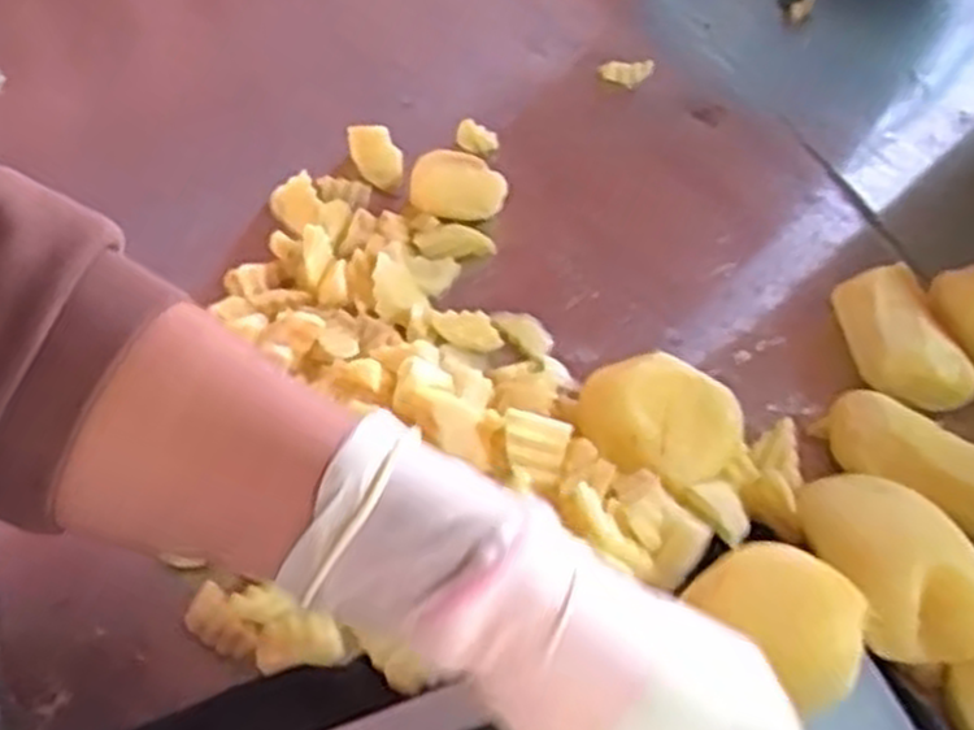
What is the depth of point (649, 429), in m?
0.420
